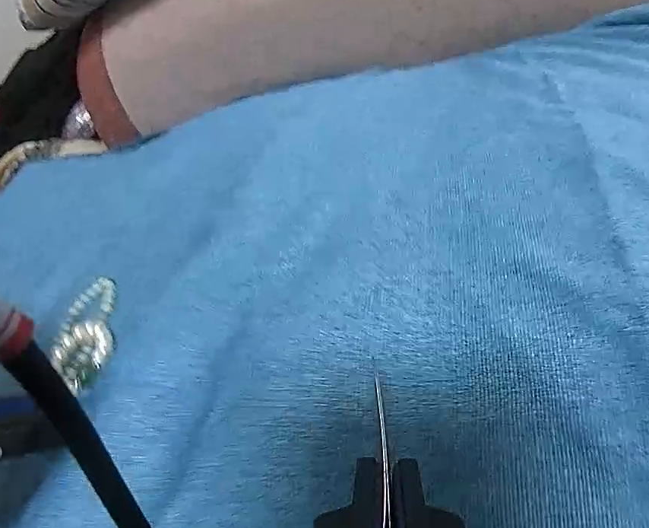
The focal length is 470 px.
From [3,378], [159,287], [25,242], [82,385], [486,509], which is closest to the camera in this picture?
[486,509]

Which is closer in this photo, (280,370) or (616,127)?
(280,370)

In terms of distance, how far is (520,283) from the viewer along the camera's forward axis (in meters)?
0.148

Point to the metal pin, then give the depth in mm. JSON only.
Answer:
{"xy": [381, 419], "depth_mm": 134}

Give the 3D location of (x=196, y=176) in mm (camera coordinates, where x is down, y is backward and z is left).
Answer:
(-64, -321, 91)

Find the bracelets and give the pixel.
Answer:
(87, 335)

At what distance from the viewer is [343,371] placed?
0.152 meters

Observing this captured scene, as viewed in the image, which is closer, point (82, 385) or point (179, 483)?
point (179, 483)

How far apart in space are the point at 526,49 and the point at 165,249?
11.03 inches

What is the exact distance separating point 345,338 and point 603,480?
9.7 centimetres

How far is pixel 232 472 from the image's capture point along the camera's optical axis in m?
0.141

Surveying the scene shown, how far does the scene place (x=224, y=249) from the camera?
23.0 centimetres

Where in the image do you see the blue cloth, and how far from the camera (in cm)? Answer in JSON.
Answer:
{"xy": [615, 282], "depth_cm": 13.0}

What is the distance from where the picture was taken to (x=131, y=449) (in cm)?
16.2

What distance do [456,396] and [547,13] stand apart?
13.61 inches

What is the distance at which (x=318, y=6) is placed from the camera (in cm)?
37.2

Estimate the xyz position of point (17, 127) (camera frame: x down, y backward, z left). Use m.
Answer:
(-0.242, -0.614, 0.493)

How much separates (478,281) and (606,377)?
0.057m

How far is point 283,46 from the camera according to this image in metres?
0.403

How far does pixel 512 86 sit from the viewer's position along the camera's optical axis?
250mm
